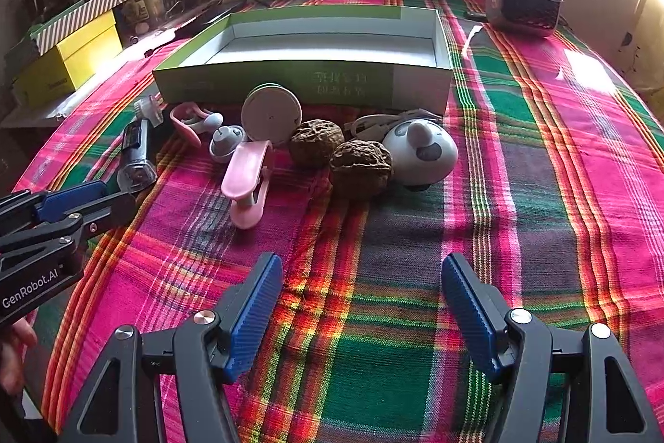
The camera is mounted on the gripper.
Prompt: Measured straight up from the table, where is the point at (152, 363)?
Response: It's 4.4 cm up.

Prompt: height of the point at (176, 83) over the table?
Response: It's 2.2 cm up.

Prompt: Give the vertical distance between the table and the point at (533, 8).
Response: Its height is 4.5 cm.

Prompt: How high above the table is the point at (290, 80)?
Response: Its height is 2.0 cm.

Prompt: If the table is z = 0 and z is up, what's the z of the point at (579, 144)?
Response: It's 0.0 cm up.

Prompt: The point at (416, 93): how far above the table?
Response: It's 1.8 cm up.

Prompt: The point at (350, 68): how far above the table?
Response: Its height is 3.2 cm.

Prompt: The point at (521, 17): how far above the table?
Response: It's 2.8 cm up.

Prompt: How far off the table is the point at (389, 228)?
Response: It's 0.0 cm up.

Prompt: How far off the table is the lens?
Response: It's 11.8 cm up.

